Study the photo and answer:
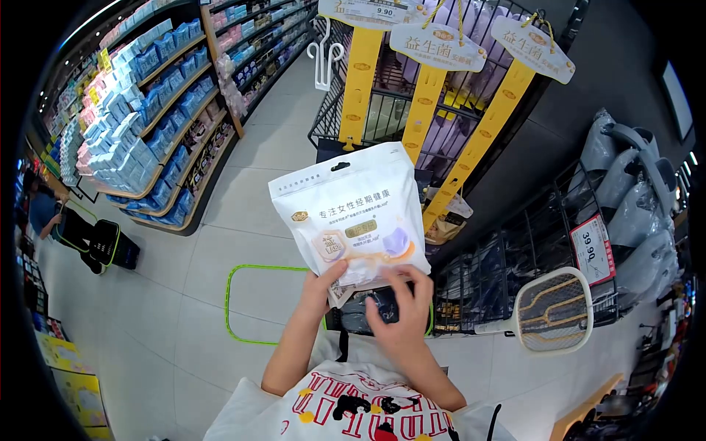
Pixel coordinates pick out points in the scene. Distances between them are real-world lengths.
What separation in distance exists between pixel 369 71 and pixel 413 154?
0.752 ft

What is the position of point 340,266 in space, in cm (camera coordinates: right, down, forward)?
(-3.2, 6.6, 32.6)

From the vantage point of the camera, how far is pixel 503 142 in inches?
17.24

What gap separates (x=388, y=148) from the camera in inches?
12.63

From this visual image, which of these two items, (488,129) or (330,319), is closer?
(488,129)

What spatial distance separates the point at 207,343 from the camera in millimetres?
1065

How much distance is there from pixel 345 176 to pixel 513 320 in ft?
2.00

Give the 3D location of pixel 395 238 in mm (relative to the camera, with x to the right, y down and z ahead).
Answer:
(49, 23, 324)

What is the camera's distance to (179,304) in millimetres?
1170

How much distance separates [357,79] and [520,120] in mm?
360

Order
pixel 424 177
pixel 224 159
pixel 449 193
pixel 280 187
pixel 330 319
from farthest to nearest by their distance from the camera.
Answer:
pixel 224 159, pixel 330 319, pixel 449 193, pixel 424 177, pixel 280 187

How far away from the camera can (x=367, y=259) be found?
0.32 meters

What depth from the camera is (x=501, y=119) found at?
1.274 ft

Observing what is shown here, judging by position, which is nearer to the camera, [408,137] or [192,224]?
[408,137]

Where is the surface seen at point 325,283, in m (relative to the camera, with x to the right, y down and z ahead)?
(-0.054, 0.092, 0.327)

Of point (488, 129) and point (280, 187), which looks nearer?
point (280, 187)

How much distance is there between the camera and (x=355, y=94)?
401mm

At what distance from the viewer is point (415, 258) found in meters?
0.34

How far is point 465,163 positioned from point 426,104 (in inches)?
8.20

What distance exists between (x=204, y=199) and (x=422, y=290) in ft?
6.15

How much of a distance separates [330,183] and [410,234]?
0.455ft

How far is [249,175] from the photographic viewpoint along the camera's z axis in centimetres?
173.0

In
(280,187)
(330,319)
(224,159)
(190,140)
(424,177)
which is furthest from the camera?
(224,159)
